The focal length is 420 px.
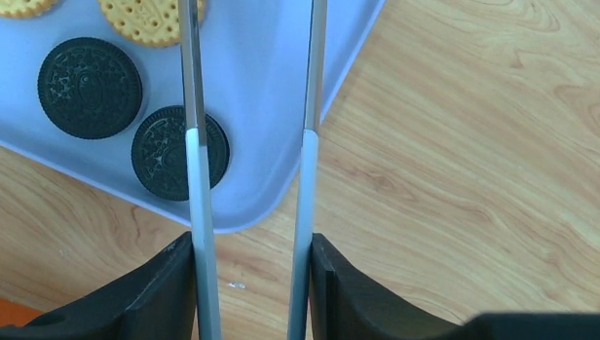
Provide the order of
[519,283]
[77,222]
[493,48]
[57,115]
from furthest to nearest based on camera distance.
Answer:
[519,283] → [493,48] → [77,222] → [57,115]

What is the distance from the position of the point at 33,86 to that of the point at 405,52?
0.609 feet

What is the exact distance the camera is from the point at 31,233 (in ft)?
0.682

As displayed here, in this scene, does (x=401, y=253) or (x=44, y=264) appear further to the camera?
(x=401, y=253)

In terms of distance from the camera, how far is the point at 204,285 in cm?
12.3

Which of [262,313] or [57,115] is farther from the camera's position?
[262,313]

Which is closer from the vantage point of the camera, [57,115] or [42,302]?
[57,115]

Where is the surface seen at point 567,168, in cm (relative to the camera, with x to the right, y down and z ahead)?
(15.5, -0.1, 25.4)

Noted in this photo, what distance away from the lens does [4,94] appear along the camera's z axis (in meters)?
0.191

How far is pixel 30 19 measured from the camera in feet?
0.614

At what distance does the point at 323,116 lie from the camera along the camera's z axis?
208 millimetres

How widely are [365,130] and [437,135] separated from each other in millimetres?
41

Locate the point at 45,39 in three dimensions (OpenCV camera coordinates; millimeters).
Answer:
(-120, -61, 190)

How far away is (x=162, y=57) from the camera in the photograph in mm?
200

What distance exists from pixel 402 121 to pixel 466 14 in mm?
63

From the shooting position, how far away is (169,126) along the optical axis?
0.642 feet

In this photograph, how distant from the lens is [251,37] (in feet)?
0.675

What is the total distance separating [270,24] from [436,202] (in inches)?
5.27

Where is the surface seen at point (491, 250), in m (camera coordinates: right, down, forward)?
(0.114, 0.049, 0.257)

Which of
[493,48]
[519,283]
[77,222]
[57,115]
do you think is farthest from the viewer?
[519,283]

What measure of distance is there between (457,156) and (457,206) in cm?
2.9

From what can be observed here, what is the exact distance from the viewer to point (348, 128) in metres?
0.227

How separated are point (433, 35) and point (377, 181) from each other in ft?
0.267
